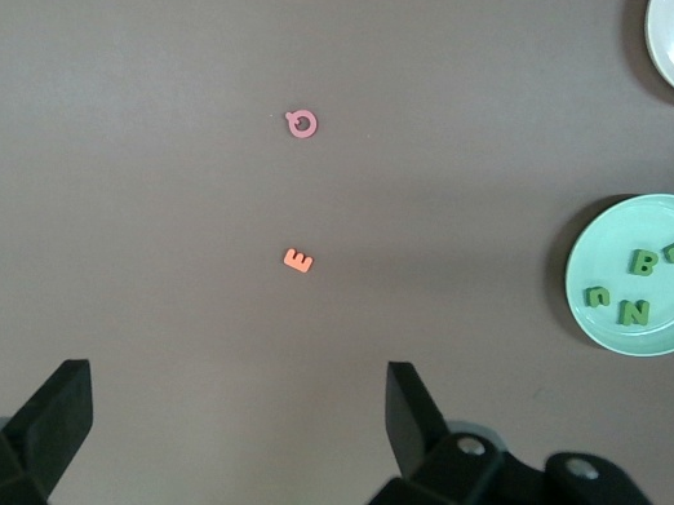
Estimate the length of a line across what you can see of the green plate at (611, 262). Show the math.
Physical size ≈ 18.7 cm
Opposite edges: (622, 202), (622, 353)
Apparent size = 353 - 202 = 151 px
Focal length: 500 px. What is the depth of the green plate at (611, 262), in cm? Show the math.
Depth = focal length * physical size / apparent size = 500 * 18.7 / 151 = 61.9 cm
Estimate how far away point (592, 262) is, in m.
0.61
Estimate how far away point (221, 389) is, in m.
0.65
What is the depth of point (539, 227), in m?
0.61
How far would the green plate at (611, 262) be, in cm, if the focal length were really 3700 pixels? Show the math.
Depth = focal length * physical size / apparent size = 3700 * 18.7 / 151 = 458.2 cm
